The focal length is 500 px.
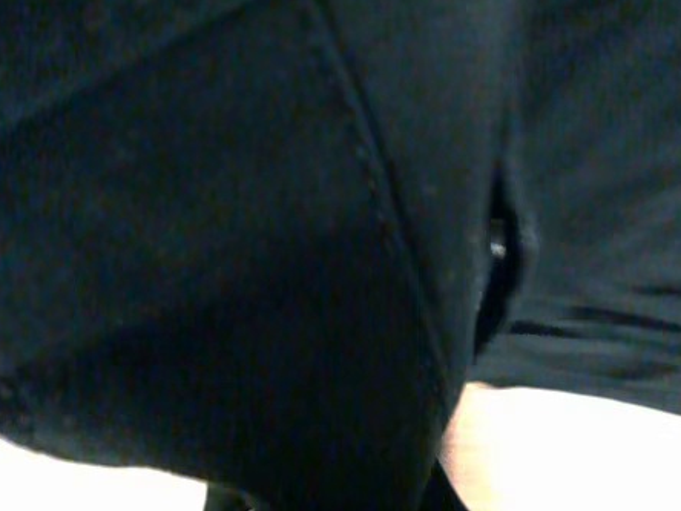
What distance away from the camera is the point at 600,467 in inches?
11.92

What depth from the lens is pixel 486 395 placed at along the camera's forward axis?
29.0 cm

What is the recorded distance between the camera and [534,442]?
299 millimetres

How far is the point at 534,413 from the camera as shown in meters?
0.29

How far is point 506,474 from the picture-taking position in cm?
30.8

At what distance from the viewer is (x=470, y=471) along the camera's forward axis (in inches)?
12.15

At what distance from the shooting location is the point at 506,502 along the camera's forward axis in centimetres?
31.4

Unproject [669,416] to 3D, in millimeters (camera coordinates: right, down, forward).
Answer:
(198, 97, 287)

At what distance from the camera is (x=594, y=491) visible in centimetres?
30.9

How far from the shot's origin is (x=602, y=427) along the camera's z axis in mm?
293

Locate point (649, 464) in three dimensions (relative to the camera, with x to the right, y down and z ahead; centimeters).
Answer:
(19.4, 13.1, 29.9)
